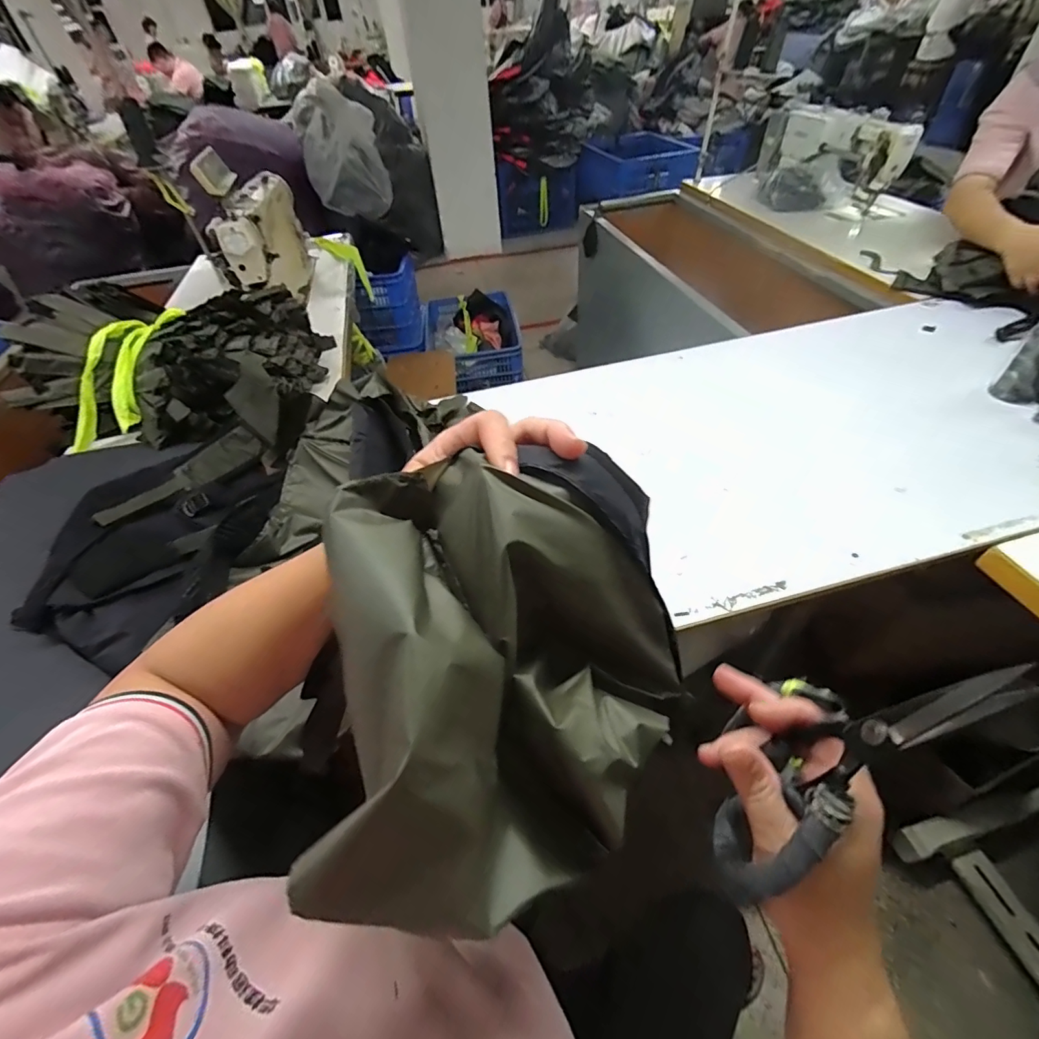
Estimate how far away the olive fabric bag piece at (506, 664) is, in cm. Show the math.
Edge pixels: (475, 453), (475, 939)
Real size ≈ 24.7 cm
Size in pixels = 939 - 453 = 486 px
Focal length ≈ 470 px
Depth = focal length * real size / size in pixels = 470 * 24.7 / 486 = 23.9 cm
